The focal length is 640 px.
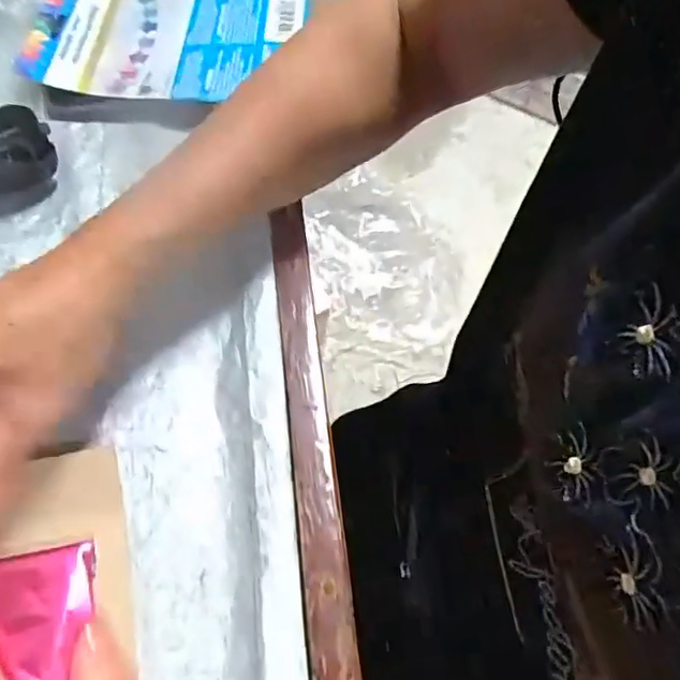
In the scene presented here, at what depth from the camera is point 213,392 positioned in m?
0.339

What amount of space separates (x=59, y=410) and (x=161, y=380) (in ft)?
0.218

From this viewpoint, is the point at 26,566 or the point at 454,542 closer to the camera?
the point at 26,566

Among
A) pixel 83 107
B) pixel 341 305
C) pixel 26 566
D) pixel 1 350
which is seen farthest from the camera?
pixel 341 305

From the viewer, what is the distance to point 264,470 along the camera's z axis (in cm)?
31.1

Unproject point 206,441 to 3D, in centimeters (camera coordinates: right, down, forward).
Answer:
(-6.7, 5.1, 32.2)

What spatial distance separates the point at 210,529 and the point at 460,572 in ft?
0.513

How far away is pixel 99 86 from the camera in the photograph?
40.9 cm

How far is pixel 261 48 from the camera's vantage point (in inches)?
17.00

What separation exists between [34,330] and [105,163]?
17.7 centimetres

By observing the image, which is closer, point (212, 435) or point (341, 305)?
point (212, 435)

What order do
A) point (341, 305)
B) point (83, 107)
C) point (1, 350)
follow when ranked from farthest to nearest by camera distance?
point (341, 305)
point (83, 107)
point (1, 350)

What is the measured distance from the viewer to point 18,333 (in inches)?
10.31

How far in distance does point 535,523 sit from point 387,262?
0.980 metres

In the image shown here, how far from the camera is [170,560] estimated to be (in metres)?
0.295

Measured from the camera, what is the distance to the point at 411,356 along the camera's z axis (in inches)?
46.29

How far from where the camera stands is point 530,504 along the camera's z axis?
11.86 inches

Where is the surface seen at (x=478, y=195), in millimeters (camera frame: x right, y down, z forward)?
(306, -318, 1404)

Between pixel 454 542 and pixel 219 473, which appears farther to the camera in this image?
pixel 454 542

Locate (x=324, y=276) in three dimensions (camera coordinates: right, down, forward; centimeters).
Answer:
(-2.9, -12.0, 119.5)

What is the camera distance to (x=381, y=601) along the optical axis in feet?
1.235

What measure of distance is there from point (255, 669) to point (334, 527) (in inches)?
2.66

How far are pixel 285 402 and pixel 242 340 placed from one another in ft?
0.149
